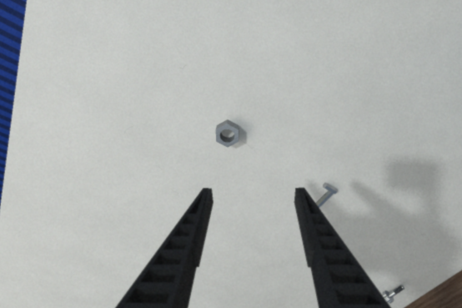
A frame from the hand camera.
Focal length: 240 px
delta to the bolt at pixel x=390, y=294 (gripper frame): 19 centimetres right; 26 centimetres down; 11 centimetres forward
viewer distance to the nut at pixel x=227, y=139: 21 centimetres
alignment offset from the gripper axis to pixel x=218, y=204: 4 centimetres left; 10 centimetres down
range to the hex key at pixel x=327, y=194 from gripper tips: 16 centimetres
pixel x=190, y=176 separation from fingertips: 14 centimetres
